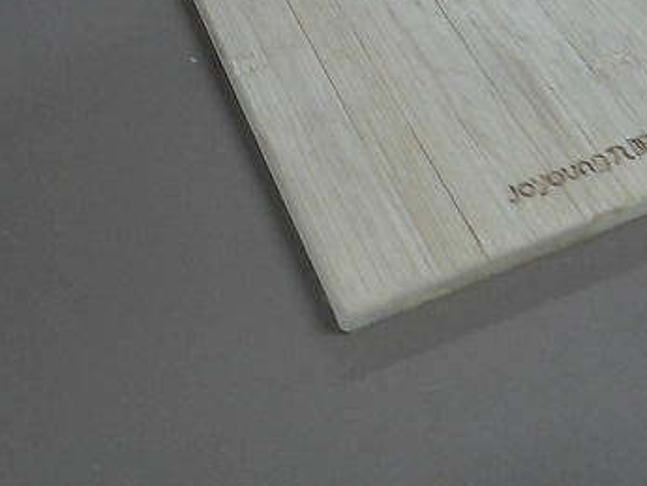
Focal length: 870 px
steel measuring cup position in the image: not visible
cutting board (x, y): (464, 89)
